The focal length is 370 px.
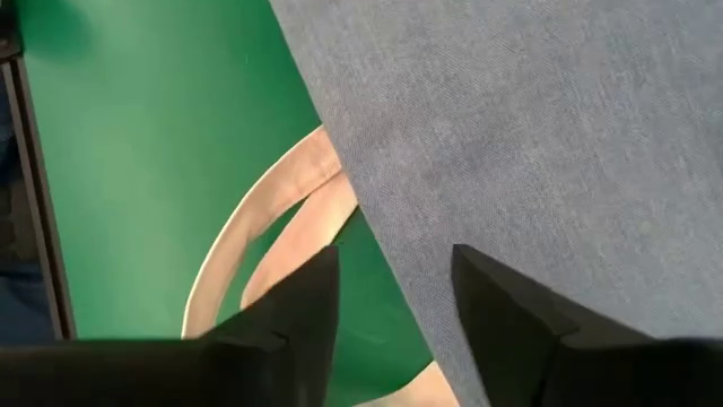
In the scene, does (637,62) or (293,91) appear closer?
(637,62)

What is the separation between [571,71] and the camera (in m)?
0.146

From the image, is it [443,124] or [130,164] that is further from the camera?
[130,164]

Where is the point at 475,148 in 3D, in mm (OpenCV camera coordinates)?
(47, -23, 153)

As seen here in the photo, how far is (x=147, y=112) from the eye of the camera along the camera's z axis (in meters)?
0.217

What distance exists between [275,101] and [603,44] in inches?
6.06

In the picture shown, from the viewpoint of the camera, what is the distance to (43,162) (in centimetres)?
23.4

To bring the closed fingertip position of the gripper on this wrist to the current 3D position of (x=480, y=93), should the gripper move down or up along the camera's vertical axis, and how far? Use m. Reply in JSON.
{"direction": "up", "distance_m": 0.064}

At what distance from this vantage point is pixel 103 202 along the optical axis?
0.736 ft

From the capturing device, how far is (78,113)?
0.228 m

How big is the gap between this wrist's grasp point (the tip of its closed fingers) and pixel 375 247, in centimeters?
7.8

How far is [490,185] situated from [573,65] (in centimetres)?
5.8

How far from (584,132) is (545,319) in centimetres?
11.4

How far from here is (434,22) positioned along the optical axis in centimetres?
15.1

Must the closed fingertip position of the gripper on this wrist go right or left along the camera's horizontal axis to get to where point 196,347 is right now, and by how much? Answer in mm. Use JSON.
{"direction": "left", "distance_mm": 26}

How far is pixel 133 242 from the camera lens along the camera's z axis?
220 mm

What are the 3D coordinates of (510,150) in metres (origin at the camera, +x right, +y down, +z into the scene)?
(0.061, -0.022, 0.153)

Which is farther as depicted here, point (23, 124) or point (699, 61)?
point (23, 124)

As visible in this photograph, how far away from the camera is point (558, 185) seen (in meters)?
0.152

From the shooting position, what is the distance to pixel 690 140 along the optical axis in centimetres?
14.4

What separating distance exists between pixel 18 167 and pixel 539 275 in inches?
12.38

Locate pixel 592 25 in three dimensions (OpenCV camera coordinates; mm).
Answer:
(91, -71, 143)

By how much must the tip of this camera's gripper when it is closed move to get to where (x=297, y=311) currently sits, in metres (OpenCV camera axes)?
(-0.022, 0.001, -0.042)

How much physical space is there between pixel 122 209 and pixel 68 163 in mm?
50

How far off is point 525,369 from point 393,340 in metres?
0.123
